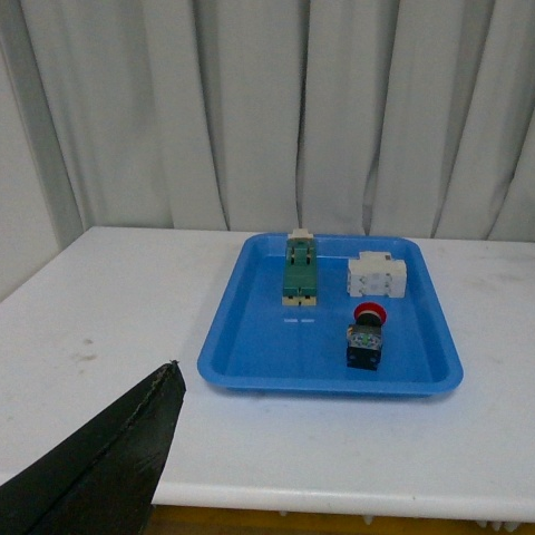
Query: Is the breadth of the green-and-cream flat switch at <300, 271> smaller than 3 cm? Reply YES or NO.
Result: NO
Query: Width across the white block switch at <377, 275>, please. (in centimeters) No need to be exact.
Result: 8
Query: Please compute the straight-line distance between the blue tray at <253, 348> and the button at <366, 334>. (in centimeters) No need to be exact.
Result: 13
